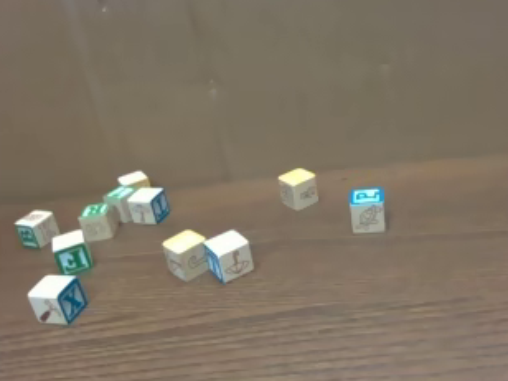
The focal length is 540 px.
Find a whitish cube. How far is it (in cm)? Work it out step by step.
Pixel: (183, 246)
Endpoints: (177, 235), (197, 274)
Apparent size = sqrt((197 - 177)**2 + (274 - 235)**2) = 44 px
Actual size ~ 3.9 cm
Distance = focal length * actual size / apparent size = 540 * 3.9 / 44 = 47.9 cm
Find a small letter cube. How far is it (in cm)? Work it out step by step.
Pixel: (366, 197)
Endpoints: (366, 188), (368, 231)
Apparent size = sqrt((368 - 366)**2 + (231 - 188)**2) = 43 px
Actual size ~ 3.9 cm
Distance = focal length * actual size / apparent size = 540 * 3.9 / 43 = 49.0 cm
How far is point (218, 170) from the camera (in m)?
0.660
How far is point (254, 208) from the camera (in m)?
0.575
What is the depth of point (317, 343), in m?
0.371
